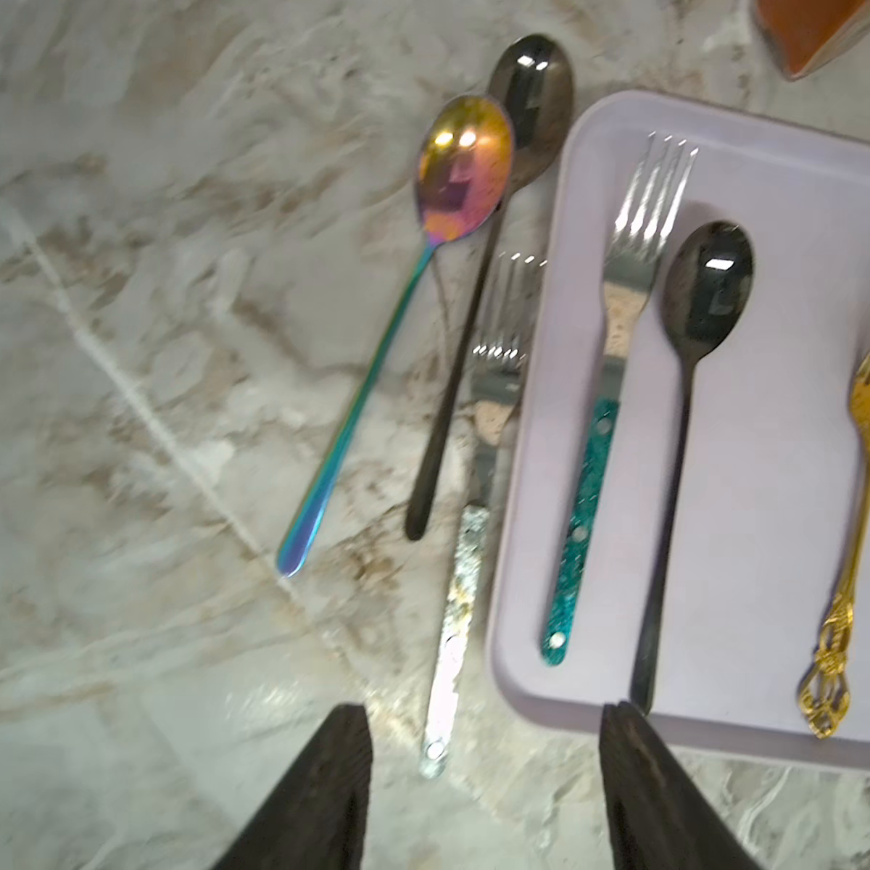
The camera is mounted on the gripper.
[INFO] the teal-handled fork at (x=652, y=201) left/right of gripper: Right
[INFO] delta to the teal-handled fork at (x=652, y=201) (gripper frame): Right 3.0 in, up 3.3 in, forward 7.6 in
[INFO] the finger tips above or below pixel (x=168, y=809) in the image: Above
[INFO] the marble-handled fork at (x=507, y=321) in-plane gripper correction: Right 0.3 in, up 1.4 in
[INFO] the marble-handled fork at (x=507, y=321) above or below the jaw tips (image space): Above
